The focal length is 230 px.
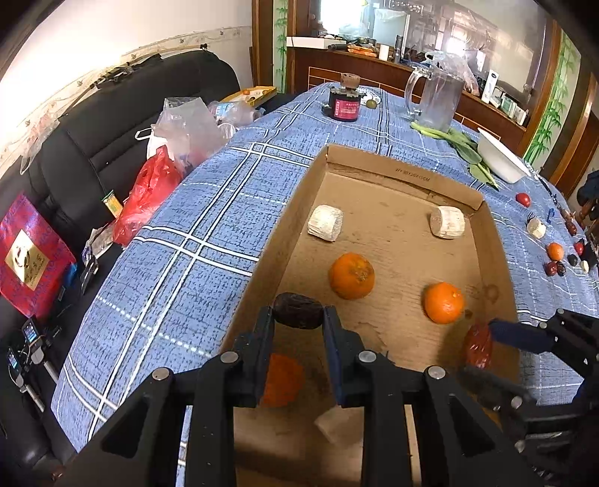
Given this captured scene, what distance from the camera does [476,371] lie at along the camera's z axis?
8.9 cm

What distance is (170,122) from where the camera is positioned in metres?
0.495

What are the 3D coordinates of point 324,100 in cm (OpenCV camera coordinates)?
(5.5, -32.0, 40.6)

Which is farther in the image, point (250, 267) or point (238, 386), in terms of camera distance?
point (250, 267)

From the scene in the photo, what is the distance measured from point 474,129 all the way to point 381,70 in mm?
472

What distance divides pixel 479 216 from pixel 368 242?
157 millimetres

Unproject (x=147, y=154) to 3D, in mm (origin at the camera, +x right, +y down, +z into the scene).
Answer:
(-579, -373, 686)

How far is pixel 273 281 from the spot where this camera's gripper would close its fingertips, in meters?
0.040

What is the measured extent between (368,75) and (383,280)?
1.015m

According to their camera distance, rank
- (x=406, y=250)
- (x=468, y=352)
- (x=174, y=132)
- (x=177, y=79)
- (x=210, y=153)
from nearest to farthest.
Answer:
(x=468, y=352) → (x=406, y=250) → (x=174, y=132) → (x=210, y=153) → (x=177, y=79)

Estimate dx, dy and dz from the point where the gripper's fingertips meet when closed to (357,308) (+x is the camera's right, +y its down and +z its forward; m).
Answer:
(0.044, 0.007, 0.031)

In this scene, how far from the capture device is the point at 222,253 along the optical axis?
186 millimetres

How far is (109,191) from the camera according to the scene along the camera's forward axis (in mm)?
618

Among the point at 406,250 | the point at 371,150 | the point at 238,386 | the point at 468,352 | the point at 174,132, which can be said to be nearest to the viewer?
the point at 238,386

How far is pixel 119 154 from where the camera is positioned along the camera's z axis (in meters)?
0.617

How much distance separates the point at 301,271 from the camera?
180mm

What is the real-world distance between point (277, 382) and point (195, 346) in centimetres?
6.6

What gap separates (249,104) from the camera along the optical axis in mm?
796

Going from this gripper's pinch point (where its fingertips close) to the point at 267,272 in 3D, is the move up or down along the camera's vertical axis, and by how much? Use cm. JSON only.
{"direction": "up", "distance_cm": 2.1}

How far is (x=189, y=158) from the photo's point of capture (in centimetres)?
58.6

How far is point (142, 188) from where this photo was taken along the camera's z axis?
475 millimetres

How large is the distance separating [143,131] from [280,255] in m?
0.891

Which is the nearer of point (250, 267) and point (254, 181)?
point (250, 267)

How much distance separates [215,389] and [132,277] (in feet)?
0.492

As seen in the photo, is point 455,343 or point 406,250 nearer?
point 455,343

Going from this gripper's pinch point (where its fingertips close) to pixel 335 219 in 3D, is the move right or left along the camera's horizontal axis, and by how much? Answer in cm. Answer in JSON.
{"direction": "right", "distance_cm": 2.9}

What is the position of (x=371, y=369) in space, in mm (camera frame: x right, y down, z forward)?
(25, 41, 70)
